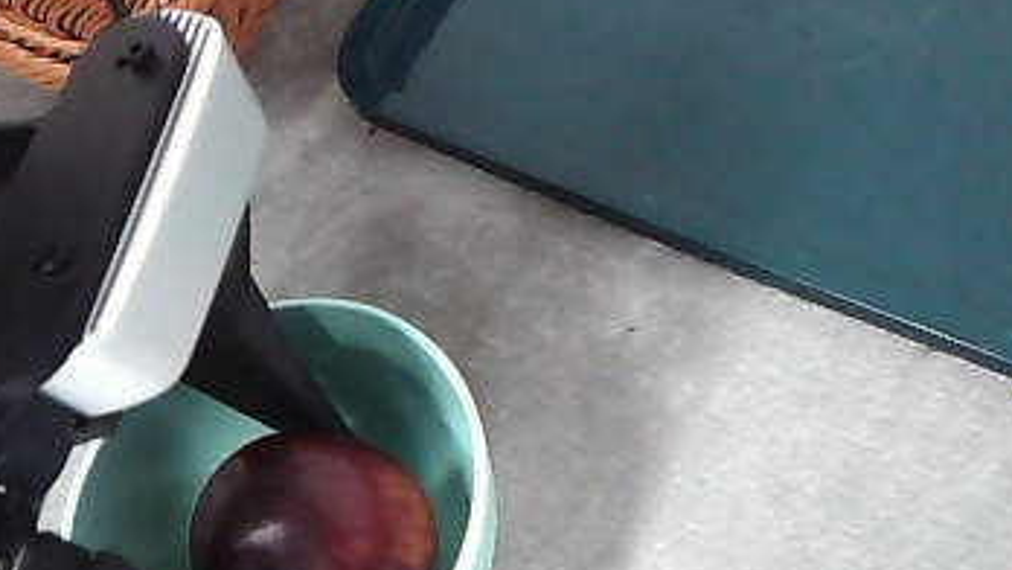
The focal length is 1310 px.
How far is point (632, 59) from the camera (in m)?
0.410
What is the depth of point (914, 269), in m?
0.355
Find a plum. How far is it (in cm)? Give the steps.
Pixel: (318, 533)
Edges: (190, 545), (437, 545)
Apparent size = 437 - 190 = 247 px
Real size: about 6.2 cm
Distance from the camera = focal length * real size / apparent size = 1310 * 6.2 / 247 = 32.9 cm
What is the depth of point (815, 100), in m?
0.384
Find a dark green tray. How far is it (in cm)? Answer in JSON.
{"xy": [868, 45], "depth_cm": 38.4}
